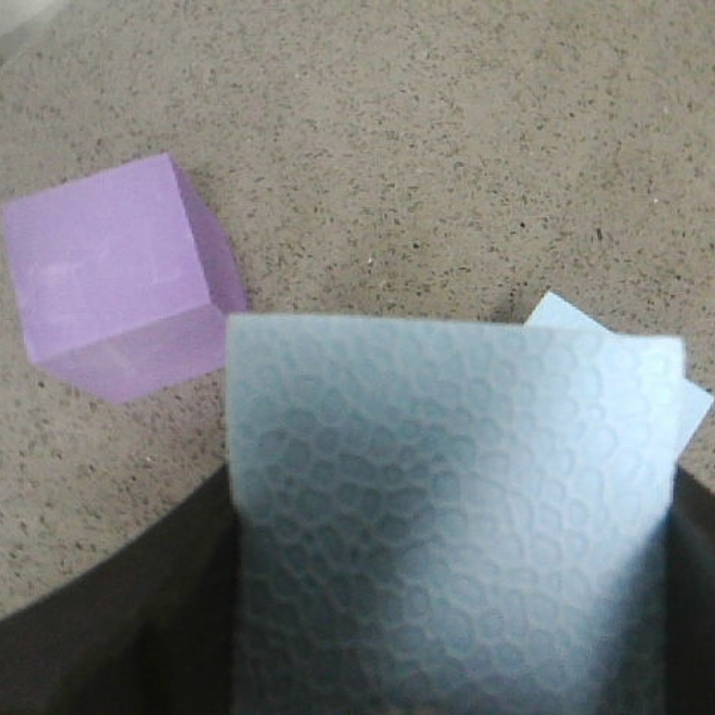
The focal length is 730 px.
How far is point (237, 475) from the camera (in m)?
0.094
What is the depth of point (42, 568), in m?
0.267
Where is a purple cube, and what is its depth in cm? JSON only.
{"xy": [127, 283], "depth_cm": 23.7}
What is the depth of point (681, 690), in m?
0.089
